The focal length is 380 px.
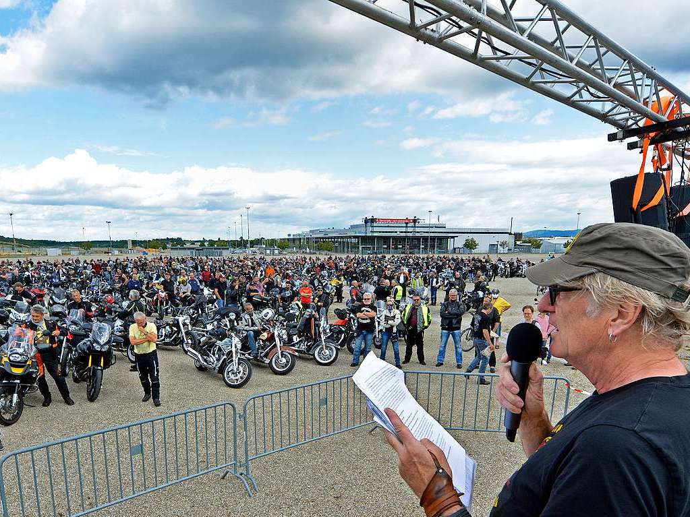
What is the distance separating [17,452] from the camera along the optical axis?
3021 millimetres

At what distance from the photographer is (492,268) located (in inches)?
1092

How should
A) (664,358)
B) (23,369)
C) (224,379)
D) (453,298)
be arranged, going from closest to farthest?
(664,358) → (23,369) → (224,379) → (453,298)

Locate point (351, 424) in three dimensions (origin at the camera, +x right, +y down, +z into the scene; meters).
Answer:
(0.09, 2.40, 5.53)

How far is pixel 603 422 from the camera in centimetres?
83

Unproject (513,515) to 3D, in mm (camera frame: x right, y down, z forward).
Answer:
(418, 641, 952)

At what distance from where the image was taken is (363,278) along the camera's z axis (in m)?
21.3

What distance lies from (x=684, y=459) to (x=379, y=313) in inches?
326

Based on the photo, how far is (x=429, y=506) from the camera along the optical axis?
1204 mm

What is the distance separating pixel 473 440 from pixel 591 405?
472 centimetres

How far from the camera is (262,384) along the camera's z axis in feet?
23.7

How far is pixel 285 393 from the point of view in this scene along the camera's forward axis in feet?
21.9

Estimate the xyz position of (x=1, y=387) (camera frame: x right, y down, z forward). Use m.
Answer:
(-4.88, 1.84, 5.44)

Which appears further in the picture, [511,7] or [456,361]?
[456,361]

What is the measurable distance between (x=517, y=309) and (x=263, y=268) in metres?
15.2

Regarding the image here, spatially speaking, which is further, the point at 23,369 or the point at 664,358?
the point at 23,369

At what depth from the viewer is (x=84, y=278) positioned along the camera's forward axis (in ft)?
58.7

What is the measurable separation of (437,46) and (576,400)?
580cm

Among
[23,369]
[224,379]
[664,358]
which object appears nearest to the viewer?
[664,358]

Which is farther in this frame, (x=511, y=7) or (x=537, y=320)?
(x=537, y=320)

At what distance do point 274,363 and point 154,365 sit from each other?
230 centimetres

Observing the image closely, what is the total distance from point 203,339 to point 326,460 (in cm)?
447

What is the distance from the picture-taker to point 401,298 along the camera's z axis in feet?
36.6
